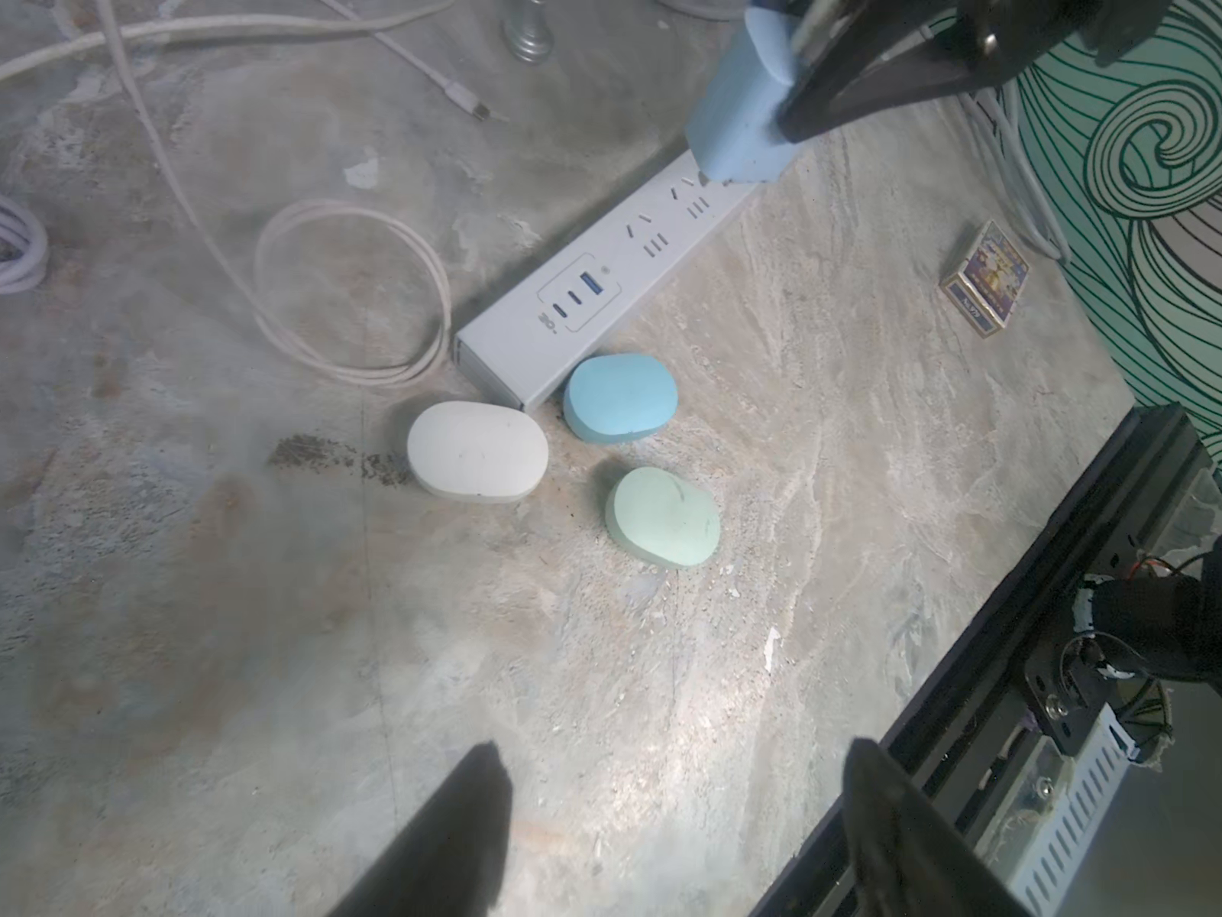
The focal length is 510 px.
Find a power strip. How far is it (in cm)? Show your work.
Position in the image: (552, 319)
Endpoints: (576, 239), (634, 307)
Apparent size = √((634 - 576)² + (307 - 239)²) = 89 px
True size ≈ 4.3 cm
Depth = focal length · true size / apparent size = 510 · 4.3 / 89 = 24.6 cm
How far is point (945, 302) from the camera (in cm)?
43.0
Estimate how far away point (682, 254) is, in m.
0.289
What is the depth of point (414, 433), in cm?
21.9
